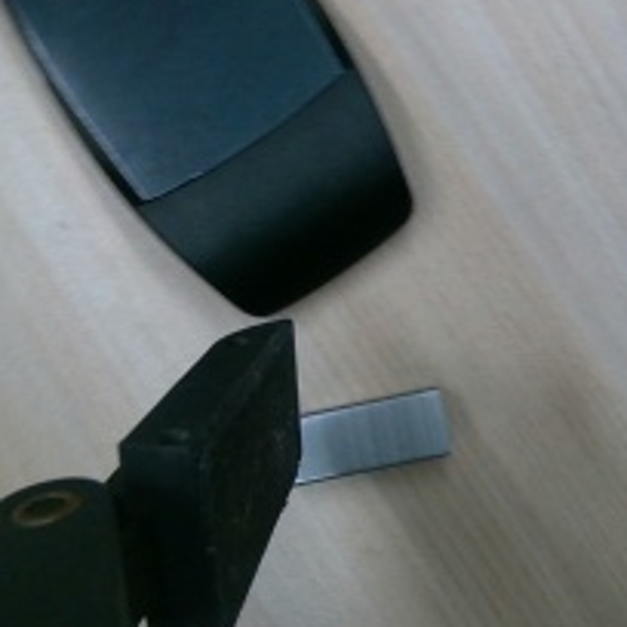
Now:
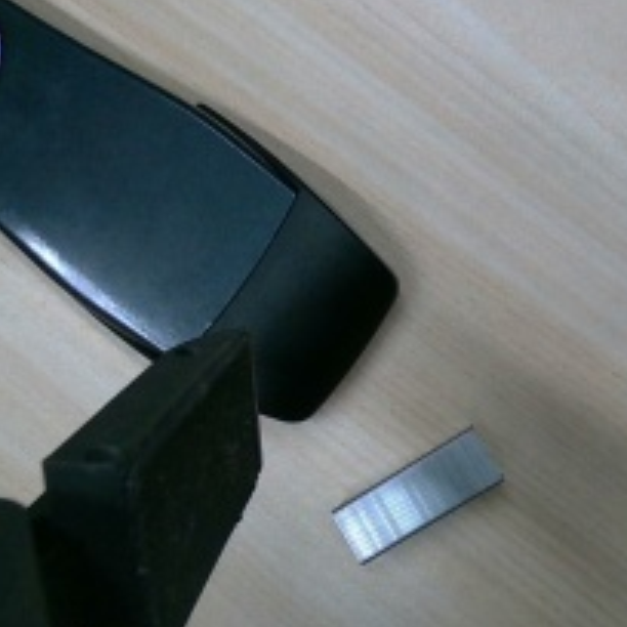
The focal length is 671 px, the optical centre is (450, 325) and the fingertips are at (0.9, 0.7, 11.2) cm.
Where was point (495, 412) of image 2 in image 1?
[463, 381]
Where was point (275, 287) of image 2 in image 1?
[286, 160]
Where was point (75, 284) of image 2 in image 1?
[53, 75]
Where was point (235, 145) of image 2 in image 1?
out of view
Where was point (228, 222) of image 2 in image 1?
[259, 71]
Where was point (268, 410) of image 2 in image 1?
[229, 291]
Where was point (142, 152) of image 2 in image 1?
out of view
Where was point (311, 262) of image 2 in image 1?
[334, 149]
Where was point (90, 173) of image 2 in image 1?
out of view
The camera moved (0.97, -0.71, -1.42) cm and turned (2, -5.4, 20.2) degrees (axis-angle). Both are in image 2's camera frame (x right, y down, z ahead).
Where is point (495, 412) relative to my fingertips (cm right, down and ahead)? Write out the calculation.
Match in image 1: (463, 381)
Lens distortion: small
Without the rotation = (463, 381) rotated by (-2, 5.4, -20.2) degrees = (548, 386)
Shift in x = 548 - 495 = 53 px
Pixels from centre = 548 - 450 = 98 px
Depth = (focal length · move right - pixels from centre · move ahead) / shift = (671 · 0.97 - 98 · (-1.42)) / 53 = (650.87 - (-139.16)) / 53 = 790.03 / 53 = 14.9 cm
Right of the camera = (x - centre x) · depth / focal length = (495 - 450) · 14.9 / 671 = 1.0 cm
Down from the camera = (y - centre y) · depth / focal length = (412 - 325) · 14.9 / 671 = 1.9 cm
Offset = (right, down, depth) - fingertips = (1.0, 1.9, 14.9) - (0.9, 0.7, 11.2) = (0.1, 1.2, 3.7) cm
Between the fingers? no
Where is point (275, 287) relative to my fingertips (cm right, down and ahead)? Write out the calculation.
Match in image 1: (286, 160)
Lens distortion: small
Without the rotation = (286, 160) rotated by (-2, 5.4, -20.2) degrees = (310, 241)
Shift in y = 241 - 287 = -46 px
Pixels from centre = 241 - 325 = -84 px
Depth = (focal length · move down - pixels from centre · move ahead) / shift = (671 · (-0.71) - (-84) · (-1.42)) / (-46) = (-476.41 - 119.28) / (-46) = -595.69 / (-46) = 12.9 cm
Right of the camera = (x - centre x) · depth / focal length = (275 - 450) · 12.9 / 671 = -3.4 cm
Down from the camera = (y - centre y) · depth / focal length = (287 - 325) · 12.9 / 671 = -0.7 cm
Offset = (right, down, depth) - fingertips = (-3.4, -0.7, 12.9) - (0.9, 0.7, 11.2) = (-4.3, -1.4, 1.7) cm
Between the fingers? no
